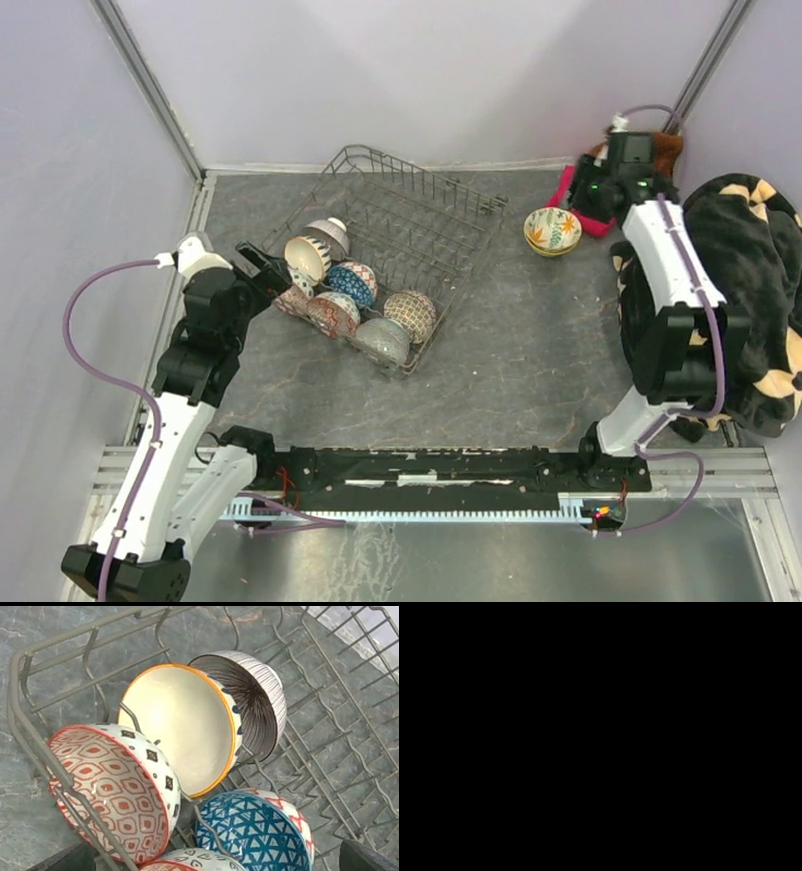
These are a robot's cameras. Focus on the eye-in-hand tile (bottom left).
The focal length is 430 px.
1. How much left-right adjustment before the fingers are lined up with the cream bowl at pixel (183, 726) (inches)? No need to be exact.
Taken left-right from the claw, the cream bowl at pixel (183, 726) is located 1 inch left.
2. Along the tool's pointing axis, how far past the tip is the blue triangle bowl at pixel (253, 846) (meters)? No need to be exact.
Along the gripper's pointing direction, the blue triangle bowl at pixel (253, 846) lies ahead of the fingertips by 0.13 meters.
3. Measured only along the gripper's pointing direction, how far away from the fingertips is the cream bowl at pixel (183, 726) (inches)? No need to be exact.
Measured along the approach axis, the fingertips are short of the cream bowl at pixel (183, 726) by 8 inches.
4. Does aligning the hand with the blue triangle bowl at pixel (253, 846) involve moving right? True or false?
True.
